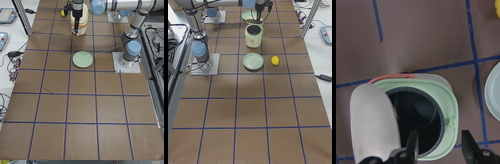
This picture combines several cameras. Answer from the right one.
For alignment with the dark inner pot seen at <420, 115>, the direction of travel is left.
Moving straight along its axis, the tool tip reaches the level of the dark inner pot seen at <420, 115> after 23 cm.
